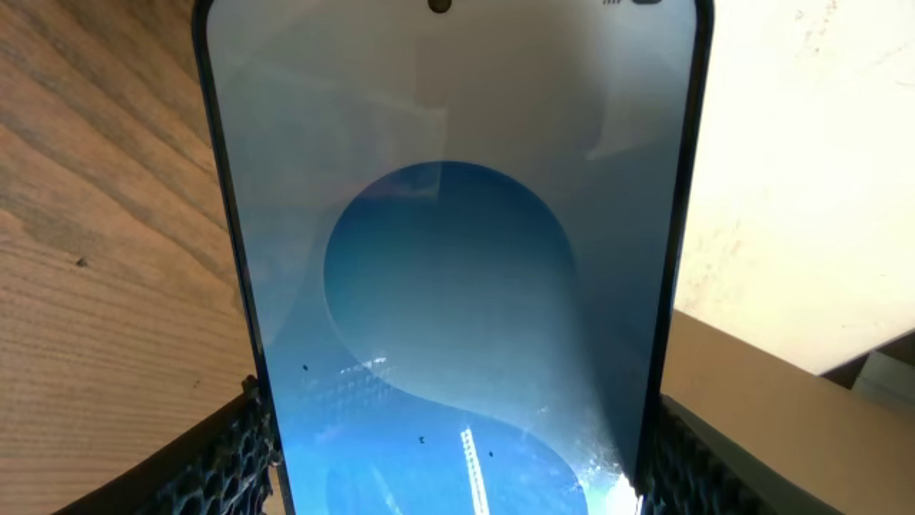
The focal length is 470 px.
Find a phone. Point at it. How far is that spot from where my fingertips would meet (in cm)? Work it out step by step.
Where the fingertips would meet: pixel (456, 422), depth: about 9.5 cm
Phone: pixel (455, 136), depth: about 6.9 cm
Forward = object depth - fingertip depth = 6.9 - 9.5 = -2.6 cm
Right of the fingertips: about 0.0 cm
Down from the fingertips: about -5.2 cm
Total distance = sqrt(forward^2 + right^2 + down^2) = sqrt((-2.6)^2 + 0.0^2 + (-5.2)^2) = 5.8 cm
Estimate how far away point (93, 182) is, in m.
0.15
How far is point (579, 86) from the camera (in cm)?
6.6
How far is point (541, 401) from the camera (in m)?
0.08
